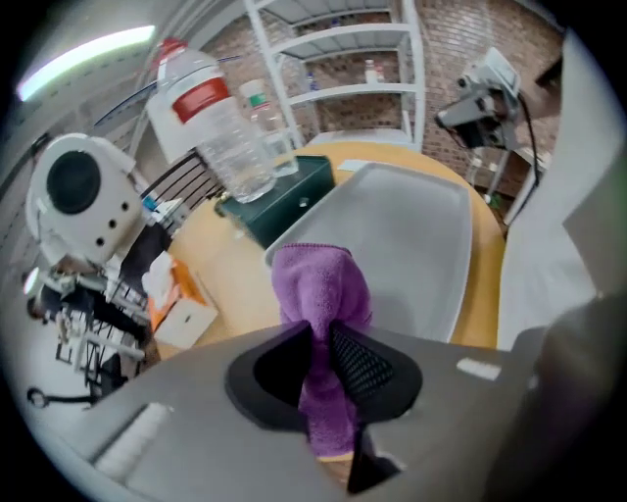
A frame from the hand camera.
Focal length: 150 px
Between the surface at (432,140) and the surface at (425,300), what's the distance (cm)? No need to be exact. Write numbers in words.
one hundred eighty-five centimetres
Please compute the straight-line distance between the surface at (444,237) and the surface at (196,323). Measure in cm. No need to be exact. Write numbers in words.
forty-two centimetres
Find the depth of the surface at (425,300). Measure in cm. No need to be exact. Write numbers in words.
fifteen centimetres
31 centimetres: is the surface at (196,323) farther than that from the camera?
no
Given 16 centimetres, is the surface at (285,341) nearer the camera than that?
yes
Which is nearer to us in this shot, the surface at (436,299) or the surface at (432,140)?
the surface at (436,299)
